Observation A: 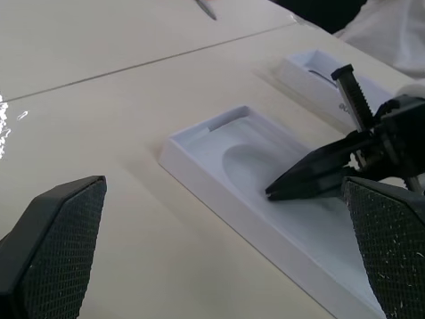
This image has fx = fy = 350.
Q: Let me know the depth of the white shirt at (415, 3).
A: ~823 millimeters
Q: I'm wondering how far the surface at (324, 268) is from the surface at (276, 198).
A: ~54 millimeters
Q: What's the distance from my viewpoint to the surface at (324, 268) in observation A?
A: ~187 millimeters
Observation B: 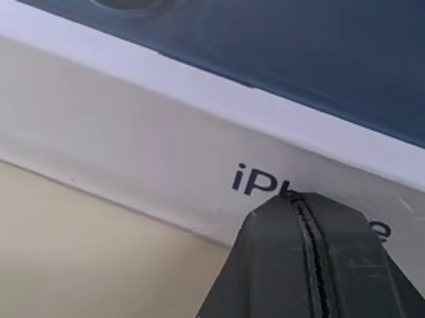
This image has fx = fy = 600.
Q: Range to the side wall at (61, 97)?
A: ~103 millimeters
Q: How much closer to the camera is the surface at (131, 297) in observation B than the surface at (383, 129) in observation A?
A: 106 millimeters
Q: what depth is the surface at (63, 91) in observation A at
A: ~237 millimeters
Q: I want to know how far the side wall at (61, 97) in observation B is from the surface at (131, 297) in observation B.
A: ~38 millimeters
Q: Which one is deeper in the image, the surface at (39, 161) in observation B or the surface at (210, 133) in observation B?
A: the surface at (39, 161) in observation B
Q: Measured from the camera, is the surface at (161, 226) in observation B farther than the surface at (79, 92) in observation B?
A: yes
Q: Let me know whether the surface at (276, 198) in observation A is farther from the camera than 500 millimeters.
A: no
